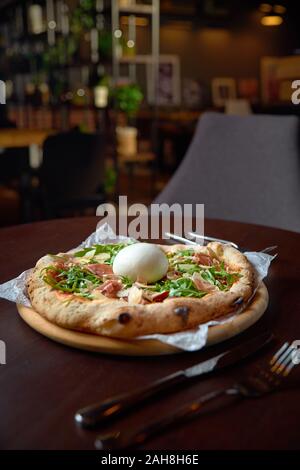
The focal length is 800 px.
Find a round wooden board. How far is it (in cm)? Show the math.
Pixel: (145, 343)
Edge pixels: (31, 327), (261, 315)
Apparent size = √((261 − 31)² + (327 − 315)²) = 230 px
Physical size ≈ 27.6 cm
Depth = focal length × physical size ÷ apparent size = 800 × 27.6 ÷ 230 = 96.0 cm
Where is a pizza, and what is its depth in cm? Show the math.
Pixel: (141, 288)
Edge pixels: (29, 292), (255, 282)
Apparent size = √((255 − 29)² + (292 − 282)²) = 226 px
Physical size ≈ 30.0 cm
Depth = focal length × physical size ÷ apparent size = 800 × 30.0 ÷ 226 = 106.2 cm
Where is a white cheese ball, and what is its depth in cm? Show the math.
Pixel: (141, 263)
Edge pixels: (114, 261), (168, 264)
Apparent size = √((168 − 114)² + (264 − 261)²) = 54 px
Physical size ≈ 7.4 cm
Depth = focal length × physical size ÷ apparent size = 800 × 7.4 ÷ 54 = 109.6 cm
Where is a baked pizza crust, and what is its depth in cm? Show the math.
Pixel: (143, 314)
Edge pixels: (39, 312), (253, 292)
Apparent size = √((253 − 39)² + (312 − 292)²) = 215 px
Physical size ≈ 26.1 cm
Depth = focal length × physical size ÷ apparent size = 800 × 26.1 ÷ 215 = 97.1 cm
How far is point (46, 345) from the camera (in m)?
0.97
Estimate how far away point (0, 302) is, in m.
1.10
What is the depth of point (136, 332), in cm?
94.4
